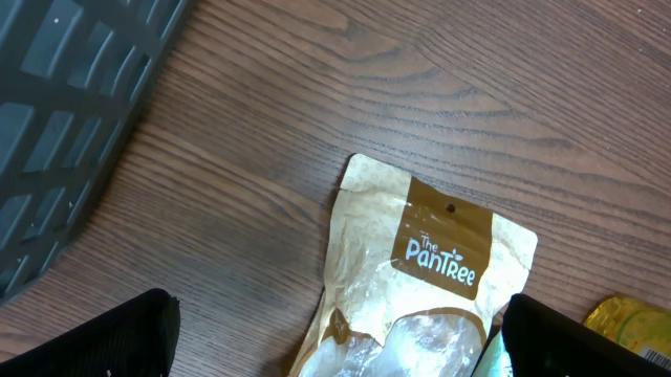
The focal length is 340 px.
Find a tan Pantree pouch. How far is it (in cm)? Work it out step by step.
Location: (430, 257)
Opposite edges: (325, 264), (497, 310)
Apparent size = √((497 - 325)² + (310 - 264)²) = 178 px
True size ≈ 12.3 cm
Distance from the camera = focal length · true size / apparent size = 340 · 12.3 / 178 = 23.5 cm
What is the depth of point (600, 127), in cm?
25.2
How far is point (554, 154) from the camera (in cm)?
25.0
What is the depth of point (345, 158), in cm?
23.6
